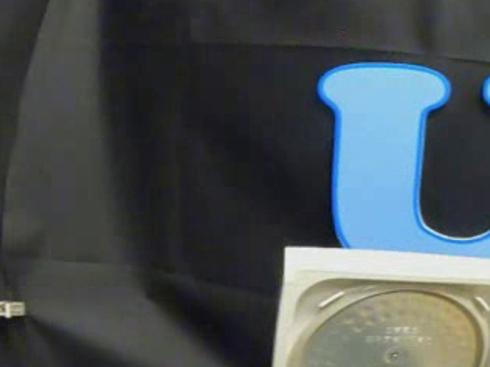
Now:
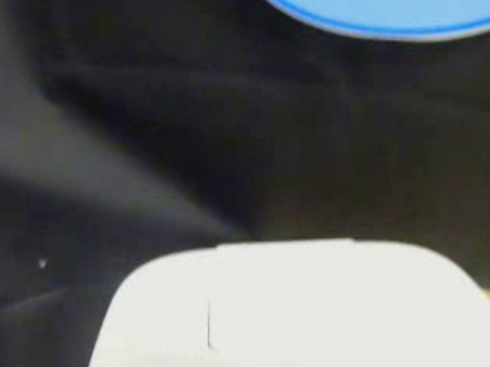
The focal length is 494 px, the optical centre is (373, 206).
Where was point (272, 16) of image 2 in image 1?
hidden
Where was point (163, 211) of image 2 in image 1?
out of view
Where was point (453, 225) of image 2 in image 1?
out of view
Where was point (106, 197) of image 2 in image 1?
out of view
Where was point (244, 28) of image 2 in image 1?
hidden
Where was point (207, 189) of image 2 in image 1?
out of view
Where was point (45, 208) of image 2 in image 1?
out of view
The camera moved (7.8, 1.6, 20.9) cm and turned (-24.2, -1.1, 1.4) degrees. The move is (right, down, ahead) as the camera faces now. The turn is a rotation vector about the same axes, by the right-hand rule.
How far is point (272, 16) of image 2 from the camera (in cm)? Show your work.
In image 1: hidden, so can't triangulate
Estimated depth ≈ 41.6 cm
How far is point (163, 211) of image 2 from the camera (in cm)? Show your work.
In image 1: out of view, so can't triangulate
Estimated depth ≈ 62.4 cm
